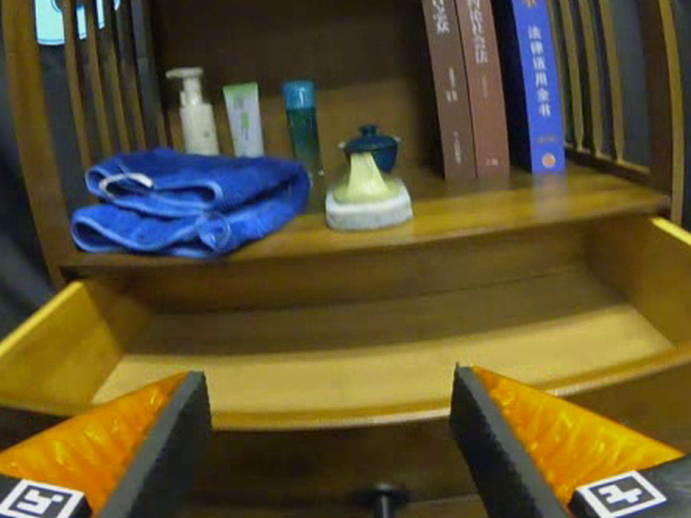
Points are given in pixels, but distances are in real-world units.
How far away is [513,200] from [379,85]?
330 mm

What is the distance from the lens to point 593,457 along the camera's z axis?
0.299ft

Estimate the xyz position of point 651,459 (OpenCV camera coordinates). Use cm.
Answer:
(6.3, 5.1, 8.5)

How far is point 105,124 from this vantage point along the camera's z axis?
1.674ft

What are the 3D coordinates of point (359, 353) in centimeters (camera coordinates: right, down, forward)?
(1.3, 9.8, 45.1)

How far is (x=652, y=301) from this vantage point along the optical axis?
397mm

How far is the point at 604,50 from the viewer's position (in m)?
0.424

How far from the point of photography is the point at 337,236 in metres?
0.419

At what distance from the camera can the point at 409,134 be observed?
698 mm

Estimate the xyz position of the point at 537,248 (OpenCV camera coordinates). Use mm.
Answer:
(206, -7, 526)

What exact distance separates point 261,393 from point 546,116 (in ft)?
1.408

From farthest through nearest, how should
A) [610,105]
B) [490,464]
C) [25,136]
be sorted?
[610,105] → [25,136] → [490,464]

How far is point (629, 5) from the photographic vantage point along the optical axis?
2.390 feet

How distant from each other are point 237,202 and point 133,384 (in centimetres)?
21.3

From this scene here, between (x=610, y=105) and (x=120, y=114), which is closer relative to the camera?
(x=610, y=105)

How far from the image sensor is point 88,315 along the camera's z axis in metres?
0.409

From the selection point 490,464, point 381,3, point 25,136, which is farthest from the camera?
point 381,3

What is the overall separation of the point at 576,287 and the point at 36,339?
49.6 centimetres

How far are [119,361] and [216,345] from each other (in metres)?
0.098

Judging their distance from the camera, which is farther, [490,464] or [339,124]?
[339,124]

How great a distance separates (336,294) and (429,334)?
11.9 centimetres

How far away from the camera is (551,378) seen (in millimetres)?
371
